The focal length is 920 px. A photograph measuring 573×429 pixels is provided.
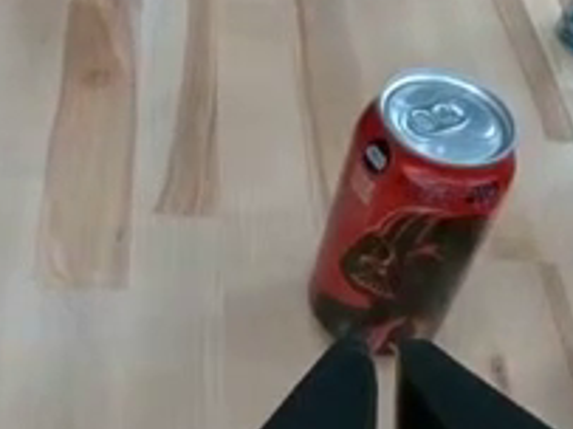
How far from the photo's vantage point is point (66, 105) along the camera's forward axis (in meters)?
0.496

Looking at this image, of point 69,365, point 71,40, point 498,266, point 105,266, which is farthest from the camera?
point 71,40

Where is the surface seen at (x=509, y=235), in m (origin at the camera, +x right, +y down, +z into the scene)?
(0.118, 0.011, 0.485)

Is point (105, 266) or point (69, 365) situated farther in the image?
point (105, 266)

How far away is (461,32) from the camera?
23.94 inches

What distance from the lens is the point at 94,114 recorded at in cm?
49.5

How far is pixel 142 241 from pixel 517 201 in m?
0.208

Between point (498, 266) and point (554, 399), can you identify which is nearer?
point (554, 399)

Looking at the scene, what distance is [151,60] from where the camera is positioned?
53.5 centimetres

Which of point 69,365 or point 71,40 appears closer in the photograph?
point 69,365

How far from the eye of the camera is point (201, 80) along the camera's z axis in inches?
20.87

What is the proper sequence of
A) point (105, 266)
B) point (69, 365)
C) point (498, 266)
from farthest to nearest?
1. point (498, 266)
2. point (105, 266)
3. point (69, 365)

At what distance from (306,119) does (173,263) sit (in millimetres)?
131

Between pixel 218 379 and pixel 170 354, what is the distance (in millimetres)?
24

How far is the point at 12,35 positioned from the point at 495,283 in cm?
30.1

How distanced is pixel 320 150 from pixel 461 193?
0.173 meters

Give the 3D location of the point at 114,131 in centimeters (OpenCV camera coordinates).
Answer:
(-9.0, -4.4, 48.9)

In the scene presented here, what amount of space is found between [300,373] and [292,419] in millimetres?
326

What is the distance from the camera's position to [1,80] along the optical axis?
0.501 m

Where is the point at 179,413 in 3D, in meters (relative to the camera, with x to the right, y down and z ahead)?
(-0.044, 0.082, 0.381)

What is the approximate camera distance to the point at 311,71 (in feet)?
1.811

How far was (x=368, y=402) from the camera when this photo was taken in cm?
8.8

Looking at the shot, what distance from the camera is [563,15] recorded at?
2.026 feet
